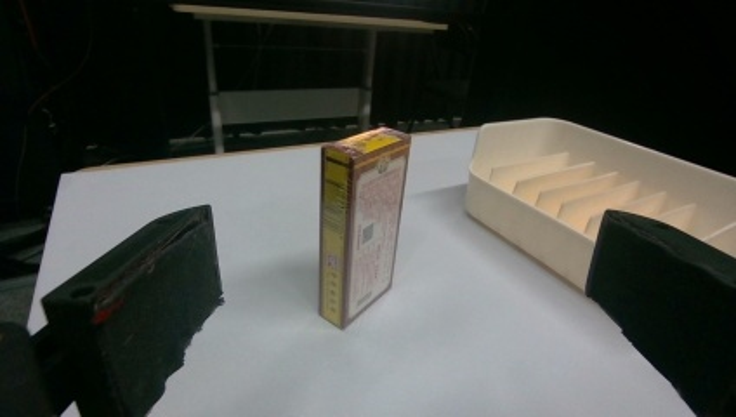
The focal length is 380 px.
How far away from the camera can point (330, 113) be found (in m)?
1.873

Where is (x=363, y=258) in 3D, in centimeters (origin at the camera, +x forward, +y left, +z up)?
(23.8, 0.2, -3.2)

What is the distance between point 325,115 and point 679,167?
5.438 feet

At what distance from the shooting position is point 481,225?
1.261 feet

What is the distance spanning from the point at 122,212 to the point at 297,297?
0.198 metres

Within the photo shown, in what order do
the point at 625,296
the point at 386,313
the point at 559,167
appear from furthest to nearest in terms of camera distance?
1. the point at 559,167
2. the point at 386,313
3. the point at 625,296

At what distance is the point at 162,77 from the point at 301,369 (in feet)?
5.614

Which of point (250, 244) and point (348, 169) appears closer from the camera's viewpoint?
point (348, 169)

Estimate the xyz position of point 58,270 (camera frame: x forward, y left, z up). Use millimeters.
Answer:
(269, 223, -45)

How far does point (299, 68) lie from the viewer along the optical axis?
1.896 meters

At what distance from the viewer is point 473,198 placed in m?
0.383

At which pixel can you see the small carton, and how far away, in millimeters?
(363,225), 225 millimeters

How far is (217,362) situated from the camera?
0.217 meters

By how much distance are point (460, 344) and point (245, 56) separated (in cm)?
175.9

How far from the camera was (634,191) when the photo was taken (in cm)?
36.9

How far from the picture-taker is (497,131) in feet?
1.263

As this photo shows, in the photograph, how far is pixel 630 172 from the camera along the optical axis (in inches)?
14.47

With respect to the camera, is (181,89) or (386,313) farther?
(181,89)
